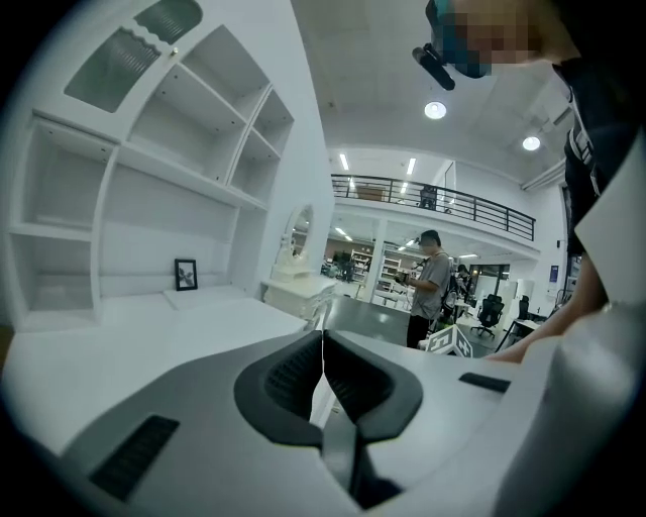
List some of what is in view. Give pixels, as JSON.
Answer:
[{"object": "person", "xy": [428, 288]}]

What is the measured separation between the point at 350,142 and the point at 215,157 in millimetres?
5473

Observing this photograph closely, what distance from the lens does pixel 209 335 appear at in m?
0.409

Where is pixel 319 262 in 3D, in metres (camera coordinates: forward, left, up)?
(2.671, 0.077, -0.101)

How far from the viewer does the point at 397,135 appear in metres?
3.979

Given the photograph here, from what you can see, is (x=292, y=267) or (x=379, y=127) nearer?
(x=292, y=267)

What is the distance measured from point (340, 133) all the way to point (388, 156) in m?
1.847

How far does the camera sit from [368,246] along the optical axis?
5.287m

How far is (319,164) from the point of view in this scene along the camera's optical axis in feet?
6.191

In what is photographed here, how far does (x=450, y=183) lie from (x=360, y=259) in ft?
14.095

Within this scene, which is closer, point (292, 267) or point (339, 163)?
point (292, 267)

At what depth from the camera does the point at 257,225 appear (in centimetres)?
85.3

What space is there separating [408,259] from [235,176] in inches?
223.71

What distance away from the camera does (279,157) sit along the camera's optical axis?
80.3cm

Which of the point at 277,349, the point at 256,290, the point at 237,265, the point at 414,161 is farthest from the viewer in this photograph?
the point at 414,161

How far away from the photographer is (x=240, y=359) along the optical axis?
0.064 metres

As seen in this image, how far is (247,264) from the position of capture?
868mm

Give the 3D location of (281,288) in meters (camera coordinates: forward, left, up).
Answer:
(1.260, 0.363, -0.273)
